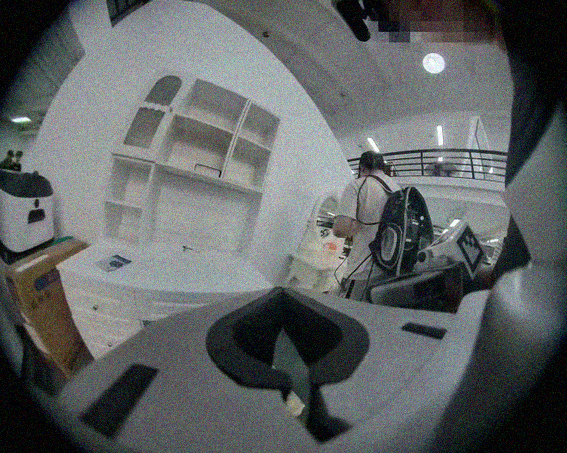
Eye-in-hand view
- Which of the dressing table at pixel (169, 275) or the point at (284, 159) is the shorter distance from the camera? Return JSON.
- {"answer": "dressing table at pixel (169, 275)"}
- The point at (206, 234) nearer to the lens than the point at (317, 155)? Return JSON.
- {"answer": true}
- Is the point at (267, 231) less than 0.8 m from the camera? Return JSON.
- {"answer": false}
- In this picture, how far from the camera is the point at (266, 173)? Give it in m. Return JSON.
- {"answer_m": 0.89}
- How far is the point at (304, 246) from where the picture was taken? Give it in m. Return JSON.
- {"answer_m": 1.44}
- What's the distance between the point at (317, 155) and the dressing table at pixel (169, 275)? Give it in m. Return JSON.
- {"answer_m": 1.70}
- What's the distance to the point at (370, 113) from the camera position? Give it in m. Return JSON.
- {"answer_m": 3.16}
